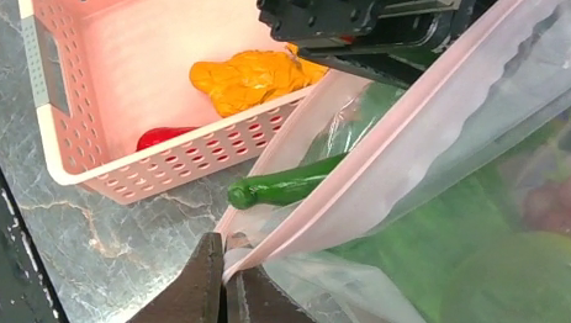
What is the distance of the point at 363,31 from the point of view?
0.138m

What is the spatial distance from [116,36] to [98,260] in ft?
0.649

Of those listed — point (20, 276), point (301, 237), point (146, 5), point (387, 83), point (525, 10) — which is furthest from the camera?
point (146, 5)

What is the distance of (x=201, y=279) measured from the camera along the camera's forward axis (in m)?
0.104

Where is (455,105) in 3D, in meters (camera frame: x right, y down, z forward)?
(0.040, -0.013, 0.133)

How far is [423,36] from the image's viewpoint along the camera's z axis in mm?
132

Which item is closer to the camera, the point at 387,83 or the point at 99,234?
the point at 387,83

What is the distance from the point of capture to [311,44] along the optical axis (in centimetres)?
16.4

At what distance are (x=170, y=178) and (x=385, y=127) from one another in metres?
0.277

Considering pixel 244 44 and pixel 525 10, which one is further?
pixel 244 44

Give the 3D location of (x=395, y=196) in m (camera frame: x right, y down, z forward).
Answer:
(0.026, 0.009, 0.133)

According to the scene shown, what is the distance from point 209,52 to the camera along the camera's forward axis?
17.34 inches

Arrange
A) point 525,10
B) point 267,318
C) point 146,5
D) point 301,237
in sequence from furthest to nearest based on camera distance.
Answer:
point 146,5 > point 525,10 > point 301,237 > point 267,318

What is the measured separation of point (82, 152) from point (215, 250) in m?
0.277

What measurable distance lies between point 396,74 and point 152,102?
28.9 centimetres

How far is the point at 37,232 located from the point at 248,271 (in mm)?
352

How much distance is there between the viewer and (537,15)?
149 millimetres

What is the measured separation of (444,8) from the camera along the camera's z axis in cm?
12.7

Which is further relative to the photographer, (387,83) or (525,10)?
(387,83)

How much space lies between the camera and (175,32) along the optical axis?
1.485 feet

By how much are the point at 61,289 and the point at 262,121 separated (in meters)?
0.202

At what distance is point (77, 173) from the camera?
34.2cm

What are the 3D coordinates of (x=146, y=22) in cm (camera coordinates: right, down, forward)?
(-12.2, -12.1, 46.0)
